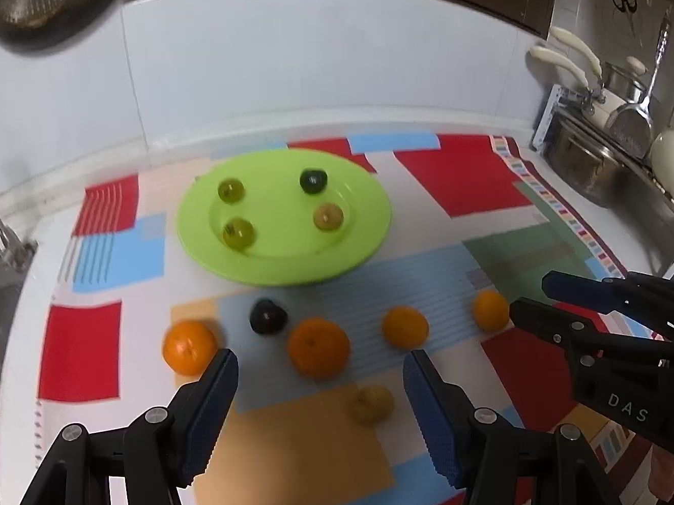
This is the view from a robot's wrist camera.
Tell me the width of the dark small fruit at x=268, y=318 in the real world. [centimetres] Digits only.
2.7

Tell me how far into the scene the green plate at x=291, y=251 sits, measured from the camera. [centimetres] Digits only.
27.9

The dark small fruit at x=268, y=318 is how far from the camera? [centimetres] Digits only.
21.7

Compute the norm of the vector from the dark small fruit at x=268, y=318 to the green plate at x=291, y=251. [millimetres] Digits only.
81

